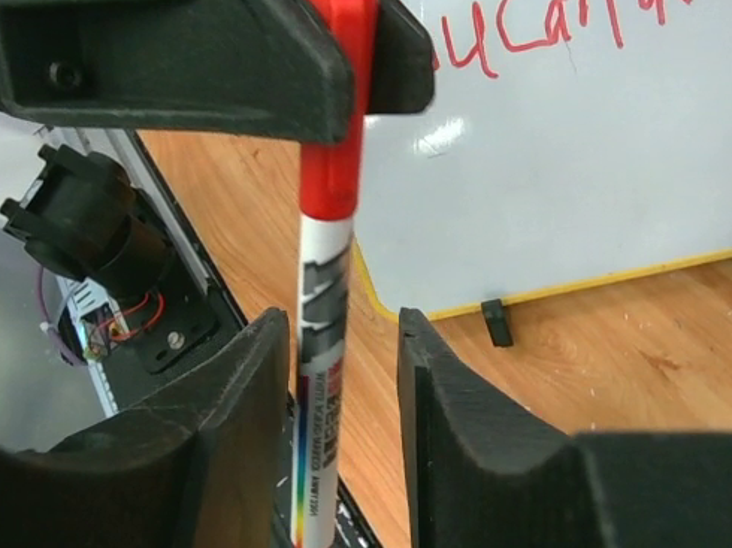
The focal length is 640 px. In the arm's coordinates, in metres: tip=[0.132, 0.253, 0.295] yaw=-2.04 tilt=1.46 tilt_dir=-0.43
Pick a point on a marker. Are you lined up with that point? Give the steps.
Marker: at (321, 378)
Going straight down, the gripper lands at: (524, 529)
Offset right in the picture ≈ 0.001 m
Offset up in the picture ≈ -0.017 m (measured parallel to the ground, though from here the point appears above the landing spot)
Picture right, in the arm's axes = (cos(yaw), sin(yaw)) = (cos(-2.04), sin(-2.04)) = (-0.452, -0.892)
Picture up, in the arm's axes = (-sin(yaw), cos(yaw)) = (0.892, -0.452)
Move = offset right * picture right + offset up * picture up = 0.001 * (-0.452, -0.892) + (-0.017) * (0.892, -0.452) = (-0.016, 0.007) m
Target = tip + move = (0.132, 0.253) + (-0.016, 0.007) = (0.116, 0.260) m
Length of the move = sqrt((-0.016)^2 + 0.007^2) = 0.017 m
Lined up (within 0.02 m)? 0.017 < 0.02, so yes
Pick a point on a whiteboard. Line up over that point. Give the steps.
Whiteboard: at (668, 154)
Going straight down, the gripper lands at: (524, 529)
Offset right in the picture ≈ 0.118 m
Offset up in the picture ≈ 0.175 m
Picture right, in the arm's axes = (cos(yaw), sin(yaw)) = (cos(-2.04), sin(-2.04)) = (-0.452, -0.892)
Picture up, in the arm's axes = (-sin(yaw), cos(yaw)) = (0.892, -0.452)
Move = offset right * picture right + offset up * picture up = 0.118 * (-0.452, -0.892) + 0.175 * (0.892, -0.452) = (0.103, -0.184) m
Target = tip + move = (0.132, 0.253) + (0.103, -0.184) = (0.235, 0.069) m
Length of the move = sqrt(0.103^2 + (-0.184)^2) = 0.211 m
Lined up already (within 0.02 m)? 0.211 >= 0.02, so no
